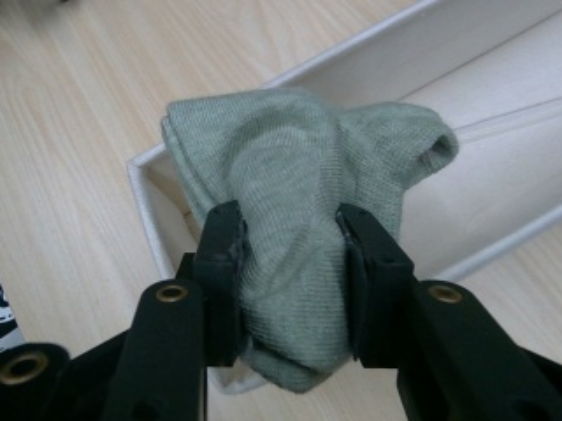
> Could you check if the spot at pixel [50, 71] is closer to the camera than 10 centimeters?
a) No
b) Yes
a) No
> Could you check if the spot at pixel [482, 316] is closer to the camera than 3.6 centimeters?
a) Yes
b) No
b) No
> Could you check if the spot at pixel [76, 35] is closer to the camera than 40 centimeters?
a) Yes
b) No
a) Yes
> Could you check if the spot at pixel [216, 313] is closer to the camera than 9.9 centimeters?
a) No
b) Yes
b) Yes
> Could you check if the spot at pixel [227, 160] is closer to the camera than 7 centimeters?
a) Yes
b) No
b) No
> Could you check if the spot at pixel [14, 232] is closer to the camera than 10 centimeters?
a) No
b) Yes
a) No
